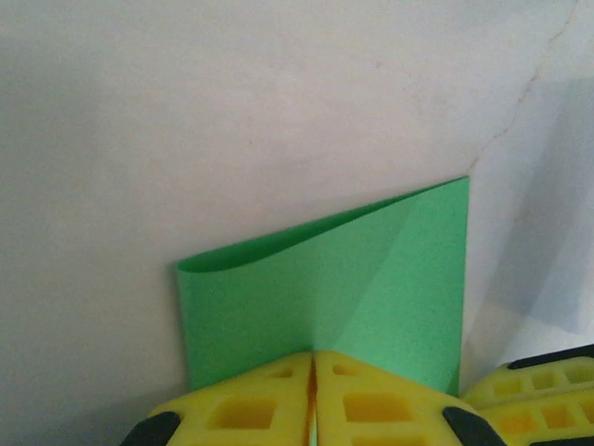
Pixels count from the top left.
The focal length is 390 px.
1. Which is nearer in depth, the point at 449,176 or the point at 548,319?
the point at 449,176
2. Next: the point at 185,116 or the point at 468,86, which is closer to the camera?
the point at 185,116
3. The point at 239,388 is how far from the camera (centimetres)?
7.2 centimeters
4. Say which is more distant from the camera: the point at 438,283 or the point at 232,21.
the point at 438,283
